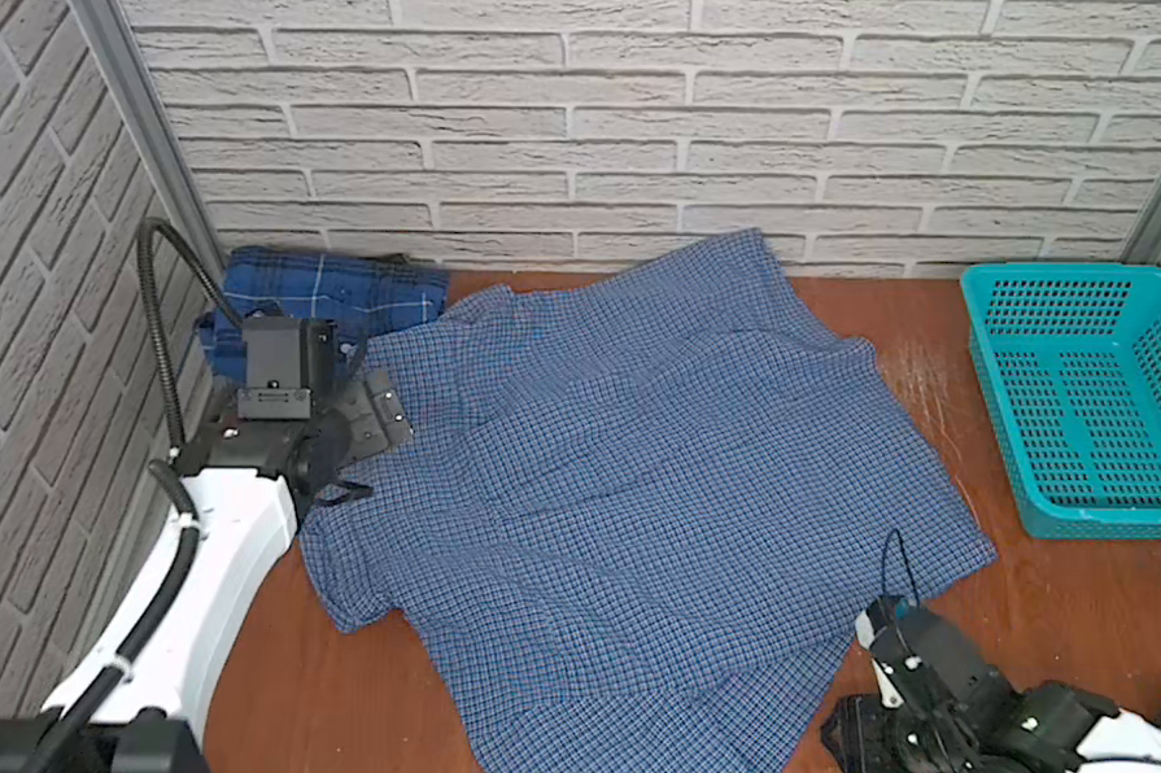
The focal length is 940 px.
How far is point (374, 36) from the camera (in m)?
1.017
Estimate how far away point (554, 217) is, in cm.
119.8
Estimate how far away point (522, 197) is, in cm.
117.7
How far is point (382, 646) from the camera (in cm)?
92.1
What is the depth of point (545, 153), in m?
1.131
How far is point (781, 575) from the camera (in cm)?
96.0
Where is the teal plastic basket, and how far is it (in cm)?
(1113, 411), 112.7 cm
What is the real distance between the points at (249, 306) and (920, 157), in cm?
80.7
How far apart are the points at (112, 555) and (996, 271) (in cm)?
106.9
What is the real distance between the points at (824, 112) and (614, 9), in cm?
27.1
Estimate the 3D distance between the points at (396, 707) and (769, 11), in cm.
79.9
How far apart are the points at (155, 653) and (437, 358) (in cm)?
61.3
